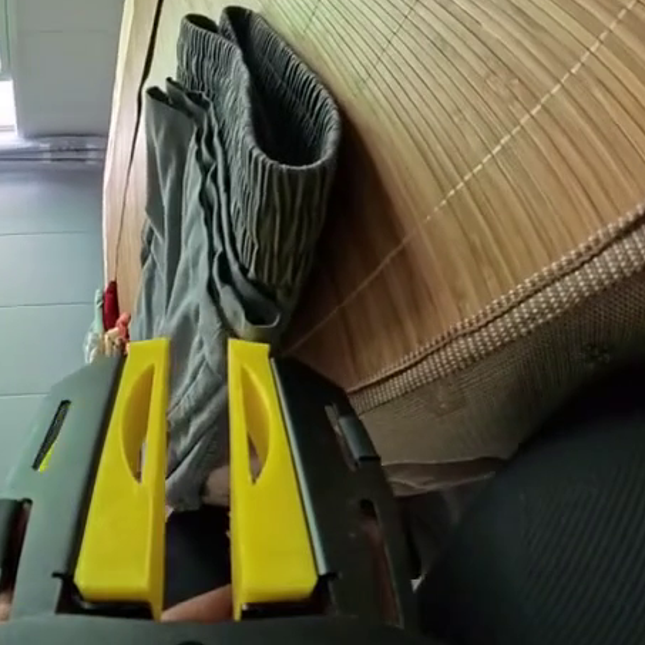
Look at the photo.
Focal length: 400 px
Is it the case that point 225,66 is closer to the camera than point 338,557? (yes/no) no
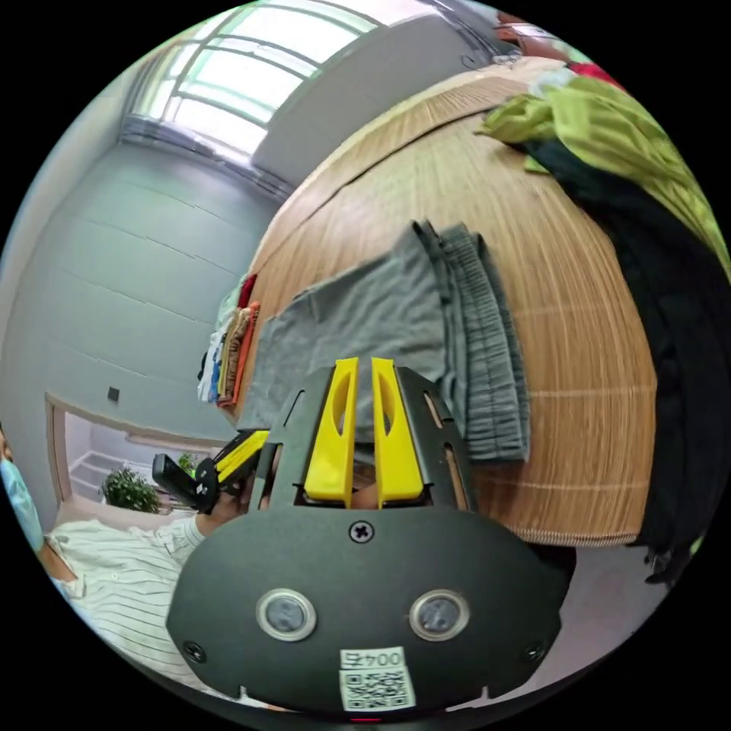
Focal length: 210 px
Is it the case that point 307,457 is closer to the camera than point 371,254? (yes/no) yes
